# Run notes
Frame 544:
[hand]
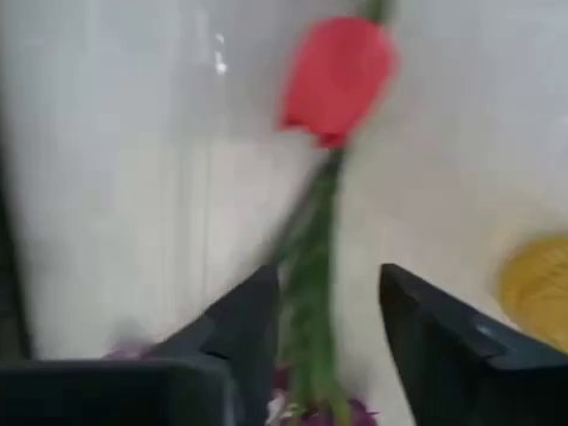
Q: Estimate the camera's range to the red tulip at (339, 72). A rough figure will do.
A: 14 centimetres
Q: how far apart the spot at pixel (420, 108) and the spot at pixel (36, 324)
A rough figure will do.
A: 24 centimetres
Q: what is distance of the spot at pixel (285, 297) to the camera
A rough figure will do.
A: 21 centimetres
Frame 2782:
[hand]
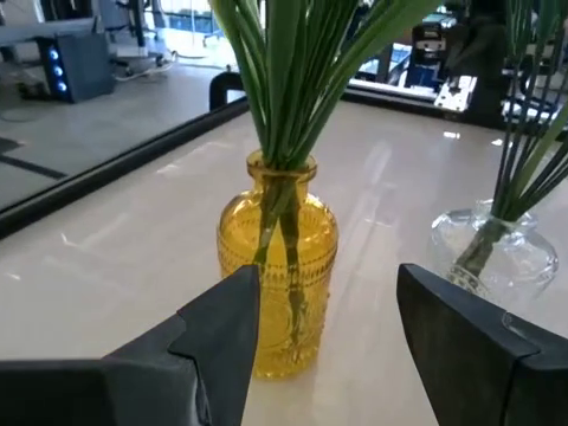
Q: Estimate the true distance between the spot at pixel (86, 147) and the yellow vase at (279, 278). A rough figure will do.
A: 281 centimetres
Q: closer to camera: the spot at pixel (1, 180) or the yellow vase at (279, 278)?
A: The yellow vase at (279, 278)
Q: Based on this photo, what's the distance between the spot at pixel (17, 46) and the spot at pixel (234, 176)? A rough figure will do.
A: 383 centimetres
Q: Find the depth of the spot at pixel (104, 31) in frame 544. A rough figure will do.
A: 16 centimetres
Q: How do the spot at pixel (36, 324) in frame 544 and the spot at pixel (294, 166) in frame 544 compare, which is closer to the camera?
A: The spot at pixel (294, 166) in frame 544
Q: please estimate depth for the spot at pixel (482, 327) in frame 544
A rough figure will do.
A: 7 centimetres
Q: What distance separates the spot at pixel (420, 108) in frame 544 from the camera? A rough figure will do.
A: 17 centimetres
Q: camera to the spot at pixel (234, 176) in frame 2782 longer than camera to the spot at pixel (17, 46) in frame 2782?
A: No
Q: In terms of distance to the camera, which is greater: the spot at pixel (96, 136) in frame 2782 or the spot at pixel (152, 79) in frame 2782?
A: The spot at pixel (152, 79) in frame 2782
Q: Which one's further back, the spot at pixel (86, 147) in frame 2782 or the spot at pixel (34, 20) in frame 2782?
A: The spot at pixel (34, 20) in frame 2782
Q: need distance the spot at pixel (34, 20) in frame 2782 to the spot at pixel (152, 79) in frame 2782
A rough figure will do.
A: 117 centimetres
